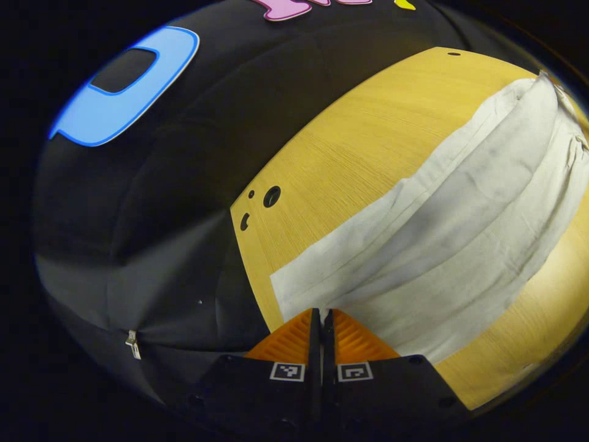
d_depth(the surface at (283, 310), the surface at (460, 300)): 14.8 centimeters.
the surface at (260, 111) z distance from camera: 38.6 centimeters.
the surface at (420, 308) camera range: 15.3 centimeters.
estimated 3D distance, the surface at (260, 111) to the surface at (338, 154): 22.3 centimeters.
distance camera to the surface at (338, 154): 34.7 centimeters.
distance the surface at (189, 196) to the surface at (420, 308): 52.5 centimeters.
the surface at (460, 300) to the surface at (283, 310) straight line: 24.4 centimeters.
